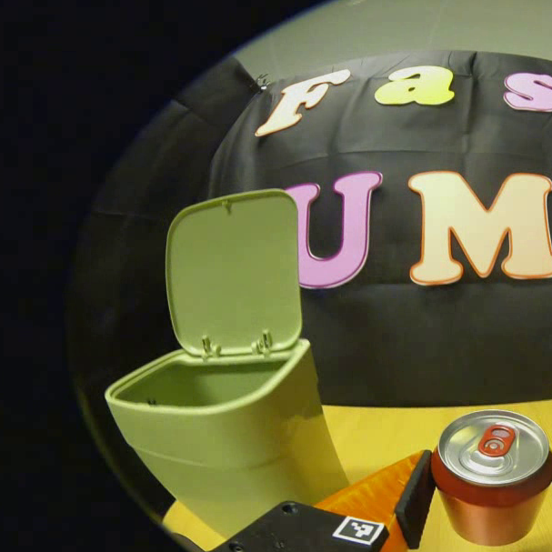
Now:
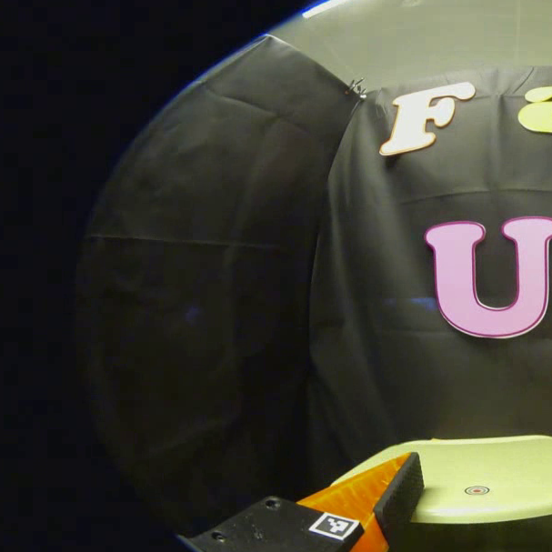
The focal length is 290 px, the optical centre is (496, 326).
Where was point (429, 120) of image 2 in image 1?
[302, 103]
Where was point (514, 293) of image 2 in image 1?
[339, 242]
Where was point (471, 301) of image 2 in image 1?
[304, 254]
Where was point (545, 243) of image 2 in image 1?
[367, 194]
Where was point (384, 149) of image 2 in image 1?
[259, 131]
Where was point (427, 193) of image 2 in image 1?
[282, 163]
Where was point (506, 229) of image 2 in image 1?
[336, 185]
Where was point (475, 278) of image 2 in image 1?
[308, 233]
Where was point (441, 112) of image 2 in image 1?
[314, 95]
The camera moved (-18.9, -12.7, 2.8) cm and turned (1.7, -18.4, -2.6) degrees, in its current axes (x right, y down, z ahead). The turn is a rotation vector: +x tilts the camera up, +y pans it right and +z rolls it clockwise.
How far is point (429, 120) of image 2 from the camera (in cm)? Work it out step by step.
In image 1: (302, 103)
Lens distortion: too large to triangulate
Depth by eye ≈ 58.3 cm
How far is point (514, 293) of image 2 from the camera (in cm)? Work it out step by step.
In image 1: (339, 242)
Lens distortion: too large to triangulate
Depth by eye ≈ 64.1 cm
